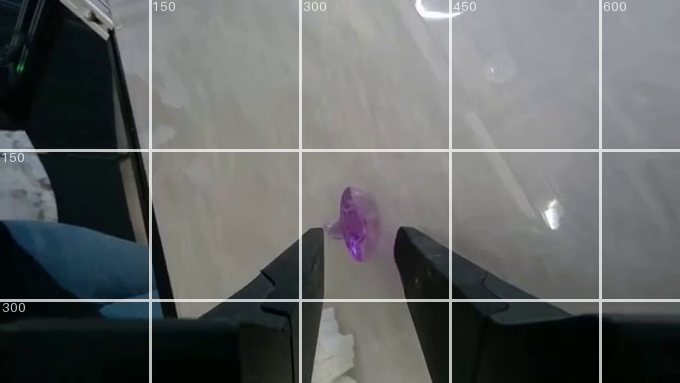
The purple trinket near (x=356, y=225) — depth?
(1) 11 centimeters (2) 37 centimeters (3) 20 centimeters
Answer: (1) 11 centimeters
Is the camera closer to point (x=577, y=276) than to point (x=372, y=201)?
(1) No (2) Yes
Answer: (2) Yes
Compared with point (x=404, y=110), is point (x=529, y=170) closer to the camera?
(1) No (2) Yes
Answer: (2) Yes
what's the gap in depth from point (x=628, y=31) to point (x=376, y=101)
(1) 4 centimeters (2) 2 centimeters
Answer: (1) 4 centimeters
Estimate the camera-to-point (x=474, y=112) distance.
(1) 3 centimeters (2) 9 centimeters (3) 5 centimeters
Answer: (2) 9 centimeters
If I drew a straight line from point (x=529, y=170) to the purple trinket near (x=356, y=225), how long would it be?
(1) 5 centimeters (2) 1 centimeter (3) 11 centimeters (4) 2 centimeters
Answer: (1) 5 centimeters
